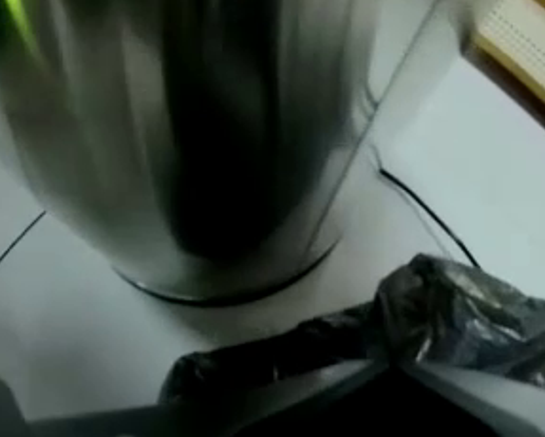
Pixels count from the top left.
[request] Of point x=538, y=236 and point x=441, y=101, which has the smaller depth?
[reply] Point x=538, y=236
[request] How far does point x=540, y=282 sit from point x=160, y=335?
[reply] About 39.3 centimetres
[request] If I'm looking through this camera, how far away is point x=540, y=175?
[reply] About 30.9 centimetres
